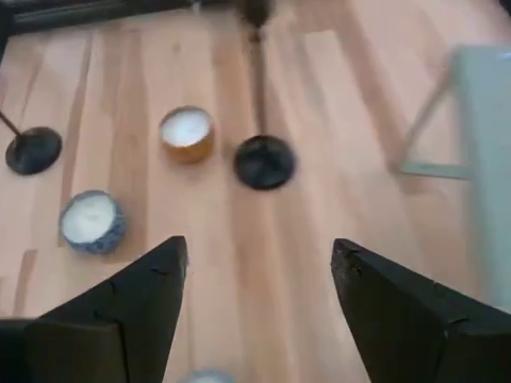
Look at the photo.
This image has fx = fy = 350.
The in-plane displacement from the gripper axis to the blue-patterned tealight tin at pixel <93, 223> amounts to 14.1 centimeters to the left and 9.2 centimeters down.
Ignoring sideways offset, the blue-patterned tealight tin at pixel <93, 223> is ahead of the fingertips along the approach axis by 21.0 centimeters.
